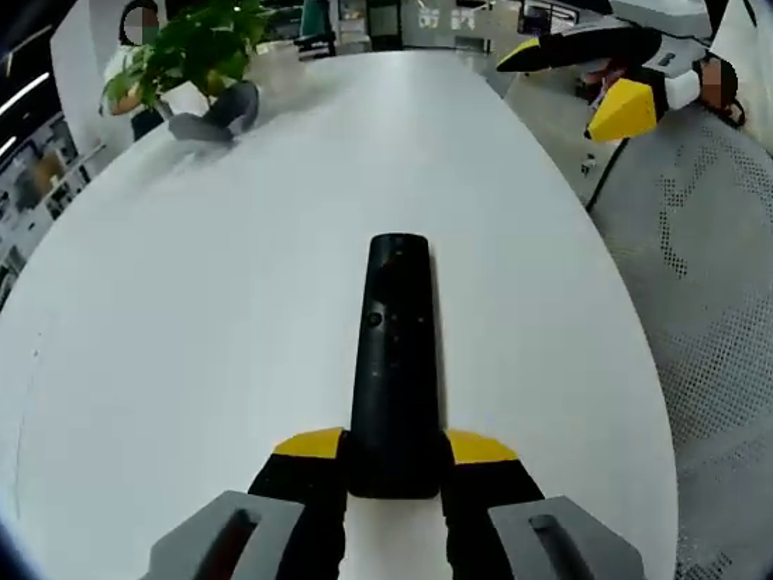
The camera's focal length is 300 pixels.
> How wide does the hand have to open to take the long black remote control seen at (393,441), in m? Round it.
0.04 metres
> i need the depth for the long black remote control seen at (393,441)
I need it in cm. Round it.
10 centimetres
